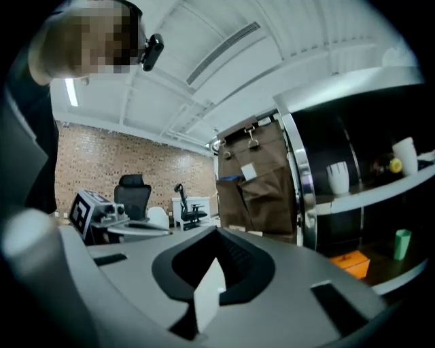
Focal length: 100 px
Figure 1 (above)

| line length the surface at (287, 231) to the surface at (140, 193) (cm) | 141.4 |
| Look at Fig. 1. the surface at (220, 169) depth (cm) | 40.6 |
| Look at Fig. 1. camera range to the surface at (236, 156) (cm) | 34.1 |
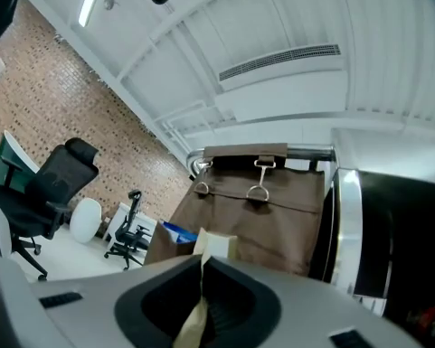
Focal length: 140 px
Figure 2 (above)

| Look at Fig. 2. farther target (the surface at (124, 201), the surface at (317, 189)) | surface at (124, 201) |
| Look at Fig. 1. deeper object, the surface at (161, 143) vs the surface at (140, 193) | surface at (161, 143) |
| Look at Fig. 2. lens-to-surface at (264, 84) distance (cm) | 138.1 |
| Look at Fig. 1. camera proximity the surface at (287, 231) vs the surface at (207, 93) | surface at (287, 231) |
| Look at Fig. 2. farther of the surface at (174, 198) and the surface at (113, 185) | surface at (174, 198) |
